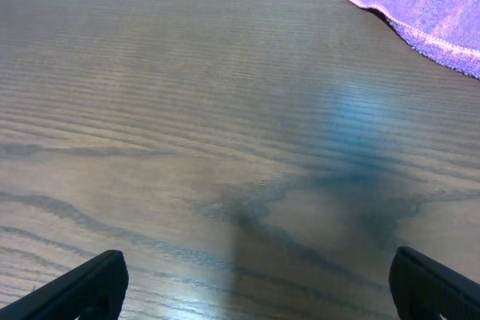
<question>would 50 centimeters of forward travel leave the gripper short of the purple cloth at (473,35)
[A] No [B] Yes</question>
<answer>[A] No</answer>
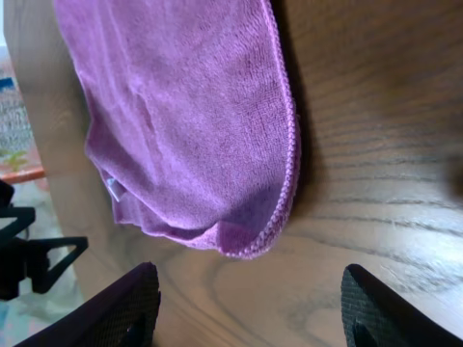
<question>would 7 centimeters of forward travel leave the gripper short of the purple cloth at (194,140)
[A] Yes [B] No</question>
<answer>[A] Yes</answer>
